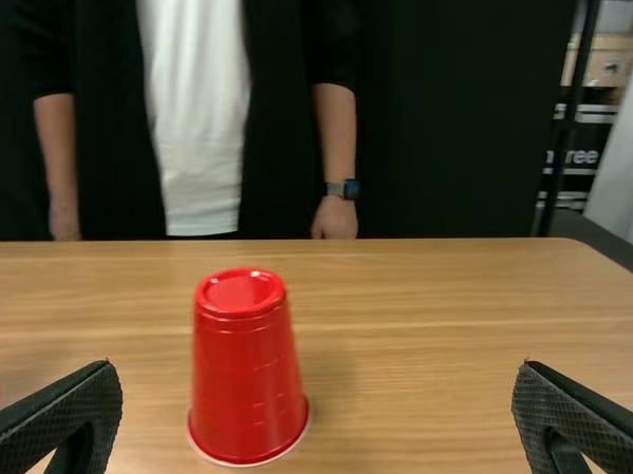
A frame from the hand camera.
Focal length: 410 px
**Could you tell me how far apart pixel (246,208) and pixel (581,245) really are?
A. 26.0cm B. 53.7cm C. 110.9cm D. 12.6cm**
B. 53.7cm

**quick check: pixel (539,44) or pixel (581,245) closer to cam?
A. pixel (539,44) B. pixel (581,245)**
B. pixel (581,245)

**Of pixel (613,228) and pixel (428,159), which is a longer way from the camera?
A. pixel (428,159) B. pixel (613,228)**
B. pixel (613,228)

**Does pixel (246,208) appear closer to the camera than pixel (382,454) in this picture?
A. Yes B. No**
B. No

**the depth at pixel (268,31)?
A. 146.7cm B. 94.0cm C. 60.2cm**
C. 60.2cm

